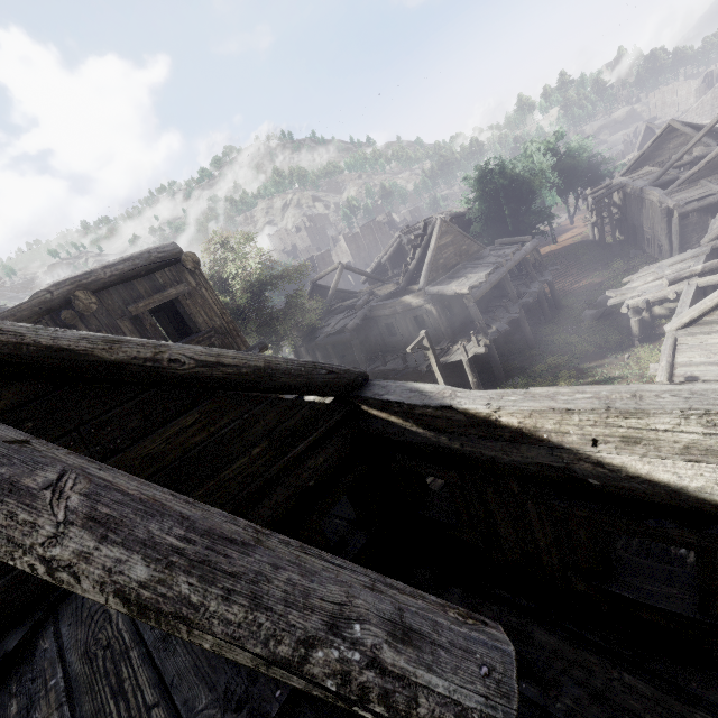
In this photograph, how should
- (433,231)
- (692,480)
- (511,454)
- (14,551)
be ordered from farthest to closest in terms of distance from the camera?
(433,231), (511,454), (692,480), (14,551)

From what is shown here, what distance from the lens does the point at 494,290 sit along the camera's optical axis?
26.1 metres

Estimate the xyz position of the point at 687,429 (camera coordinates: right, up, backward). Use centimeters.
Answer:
(215, -46, -236)

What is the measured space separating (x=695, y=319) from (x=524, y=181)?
893 inches

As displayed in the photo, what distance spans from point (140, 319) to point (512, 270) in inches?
1033

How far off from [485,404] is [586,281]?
32.2m

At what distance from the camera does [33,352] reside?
8.94ft

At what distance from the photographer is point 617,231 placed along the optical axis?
3794 cm

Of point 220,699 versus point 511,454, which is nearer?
point 220,699

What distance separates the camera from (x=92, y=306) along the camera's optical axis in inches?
273

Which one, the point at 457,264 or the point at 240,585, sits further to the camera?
the point at 457,264

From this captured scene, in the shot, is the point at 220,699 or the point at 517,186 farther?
the point at 517,186

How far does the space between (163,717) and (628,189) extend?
4237 centimetres

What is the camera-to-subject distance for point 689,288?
597 inches

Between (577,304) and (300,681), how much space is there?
97.4ft

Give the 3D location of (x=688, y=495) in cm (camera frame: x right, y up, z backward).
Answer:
(229, -95, -250)

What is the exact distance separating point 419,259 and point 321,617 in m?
22.7

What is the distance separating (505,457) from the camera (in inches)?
139

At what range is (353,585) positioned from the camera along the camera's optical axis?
1.40 meters

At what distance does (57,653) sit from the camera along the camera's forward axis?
2.31 meters

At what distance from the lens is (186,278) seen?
8.20 m

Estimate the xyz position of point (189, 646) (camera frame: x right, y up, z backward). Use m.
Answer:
(-0.90, -1.53, -1.91)

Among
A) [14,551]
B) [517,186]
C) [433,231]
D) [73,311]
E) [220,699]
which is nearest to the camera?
[14,551]
